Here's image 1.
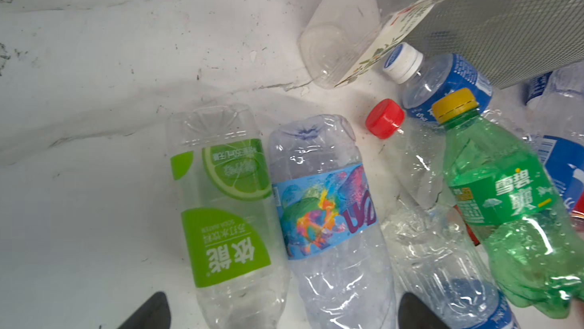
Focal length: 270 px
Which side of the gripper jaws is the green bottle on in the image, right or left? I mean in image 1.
right
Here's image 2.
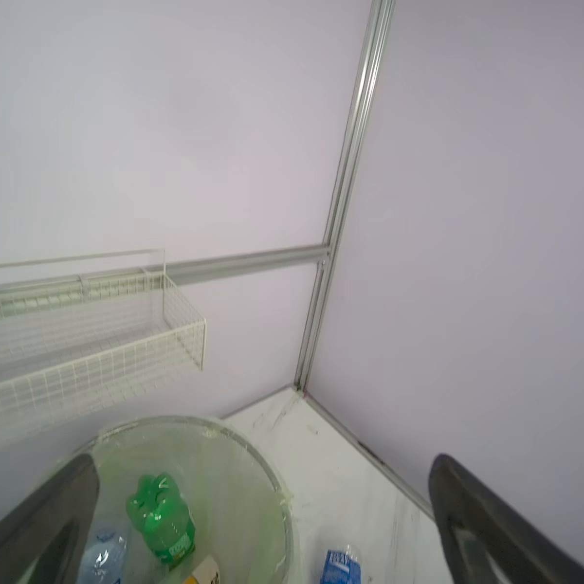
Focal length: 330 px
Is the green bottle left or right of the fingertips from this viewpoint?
left
